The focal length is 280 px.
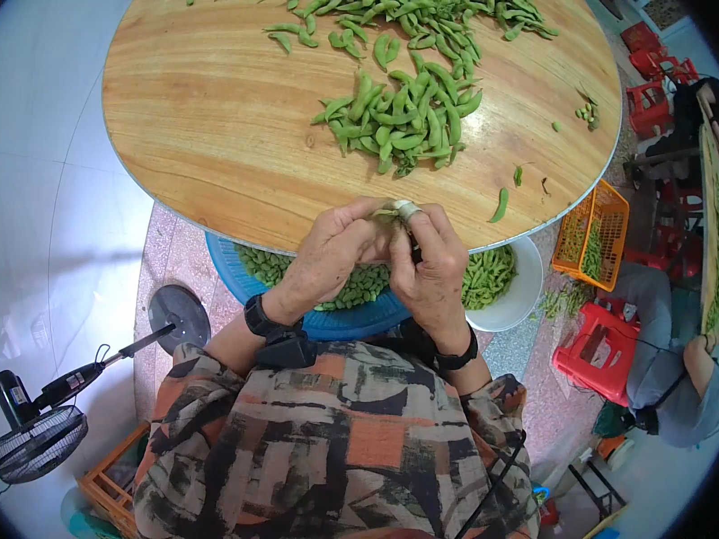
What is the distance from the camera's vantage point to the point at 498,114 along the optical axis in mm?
291

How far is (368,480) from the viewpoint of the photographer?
0.181 meters

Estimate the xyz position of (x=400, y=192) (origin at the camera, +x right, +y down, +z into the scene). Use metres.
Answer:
(0.047, -0.088, 0.307)

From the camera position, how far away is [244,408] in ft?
0.751

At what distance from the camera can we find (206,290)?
3.661ft

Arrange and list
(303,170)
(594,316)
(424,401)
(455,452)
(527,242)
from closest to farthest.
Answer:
(455,452) → (424,401) → (303,170) → (527,242) → (594,316)

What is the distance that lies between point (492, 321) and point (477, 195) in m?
0.584

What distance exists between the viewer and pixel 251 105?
0.292 metres

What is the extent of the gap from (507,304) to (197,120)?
3.180 ft

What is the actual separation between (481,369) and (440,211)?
8.82 inches

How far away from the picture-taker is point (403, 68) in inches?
11.13

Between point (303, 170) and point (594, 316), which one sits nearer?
point (303, 170)

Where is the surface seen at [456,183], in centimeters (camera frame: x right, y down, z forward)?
(11.9, -10.2, 30.7)

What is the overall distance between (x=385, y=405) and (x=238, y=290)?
0.851 ft

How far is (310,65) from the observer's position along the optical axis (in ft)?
0.932

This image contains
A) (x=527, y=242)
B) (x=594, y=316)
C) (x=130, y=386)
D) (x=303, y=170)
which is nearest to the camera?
(x=303, y=170)

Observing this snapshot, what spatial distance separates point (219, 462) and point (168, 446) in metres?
0.061

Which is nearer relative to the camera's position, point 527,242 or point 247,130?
point 247,130

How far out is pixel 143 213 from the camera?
37.51 inches

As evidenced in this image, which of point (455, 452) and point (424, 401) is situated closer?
point (455, 452)

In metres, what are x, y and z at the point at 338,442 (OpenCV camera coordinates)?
(-0.017, 0.160, 0.218)

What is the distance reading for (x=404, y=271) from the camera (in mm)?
254

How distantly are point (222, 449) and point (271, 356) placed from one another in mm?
117
